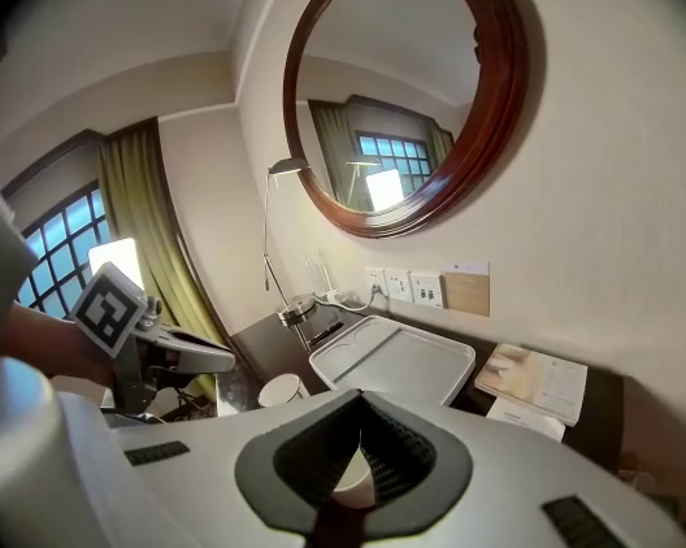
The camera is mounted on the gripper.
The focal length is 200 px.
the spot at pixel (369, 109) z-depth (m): 0.383
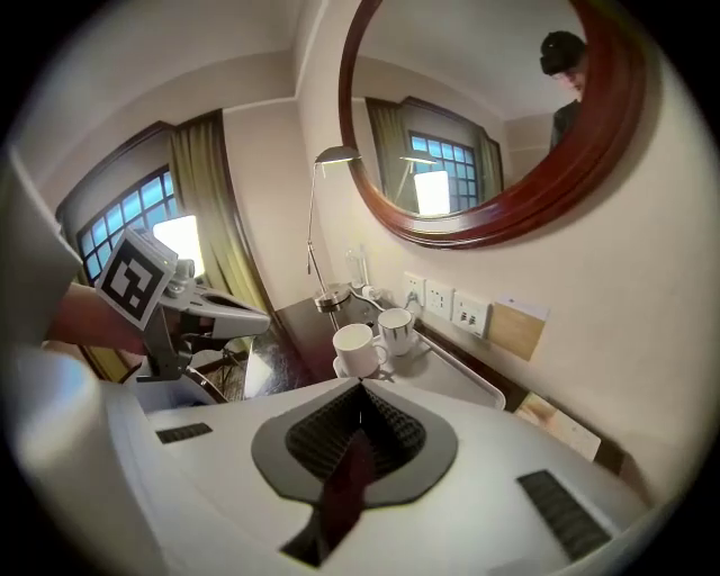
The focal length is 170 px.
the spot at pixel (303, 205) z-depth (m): 1.188
